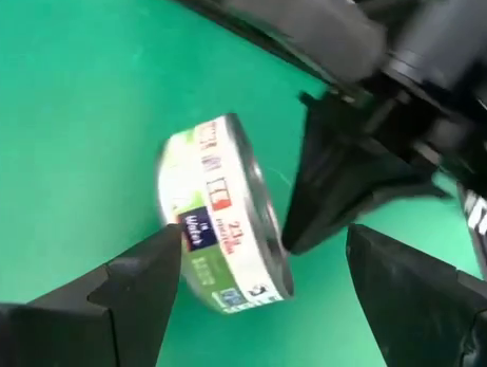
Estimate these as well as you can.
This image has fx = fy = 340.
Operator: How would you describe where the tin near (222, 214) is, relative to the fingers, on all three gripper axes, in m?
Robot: left 0.010 / up 0.000 / forward 0.017
